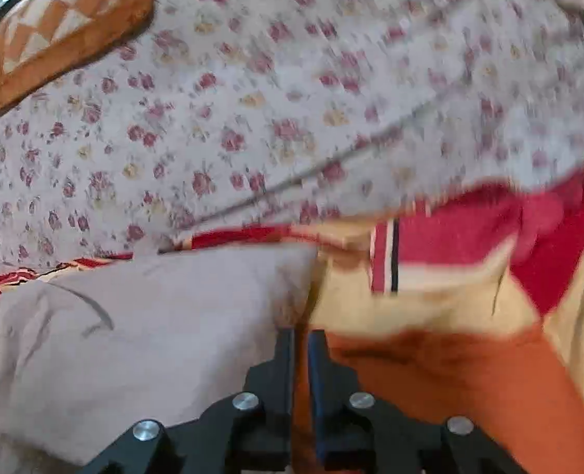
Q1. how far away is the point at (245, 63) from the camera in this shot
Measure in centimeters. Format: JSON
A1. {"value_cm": 37.4}

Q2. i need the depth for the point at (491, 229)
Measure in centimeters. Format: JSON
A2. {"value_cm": 24.6}

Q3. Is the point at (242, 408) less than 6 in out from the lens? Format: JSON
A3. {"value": true}

